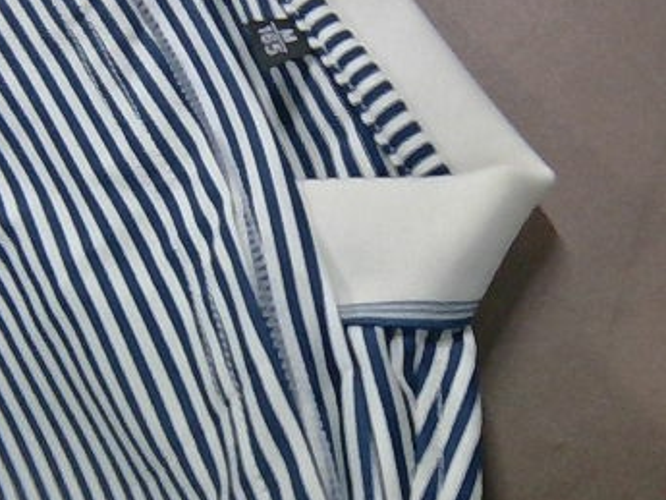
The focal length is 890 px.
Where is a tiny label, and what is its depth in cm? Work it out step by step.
Position in the image: (277, 41)
Opposite edges: (252, 46), (302, 33)
Apparent size = √((302 − 252)² + (46 − 33)²) = 52 px
True size ≈ 1.4 cm
Depth = focal length × true size / apparent size = 890 × 1.4 / 52 = 24.0 cm
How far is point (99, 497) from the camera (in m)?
0.240
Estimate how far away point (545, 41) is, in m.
0.235
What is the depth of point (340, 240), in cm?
22.0
